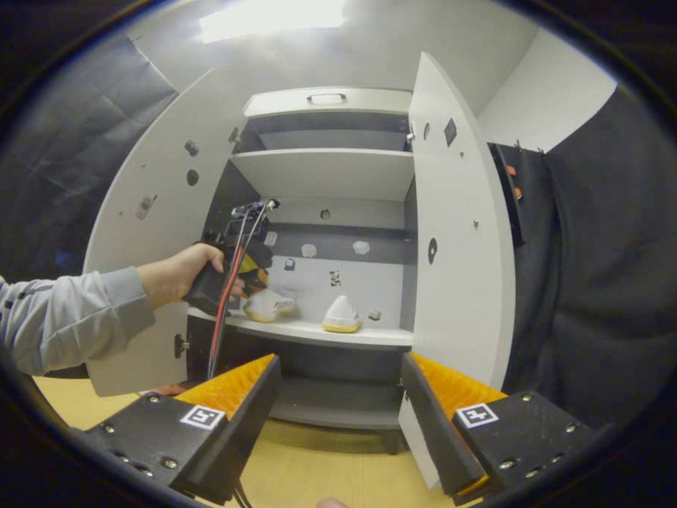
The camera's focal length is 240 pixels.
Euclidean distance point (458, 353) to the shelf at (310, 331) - 26.2 cm
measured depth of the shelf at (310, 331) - 39.0 cm
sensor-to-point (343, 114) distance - 54.8 cm
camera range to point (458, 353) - 19.2 cm
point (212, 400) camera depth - 7.7 cm
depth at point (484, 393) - 7.8 cm
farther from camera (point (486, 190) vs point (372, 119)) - point (372, 119)
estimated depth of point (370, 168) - 57.3 cm
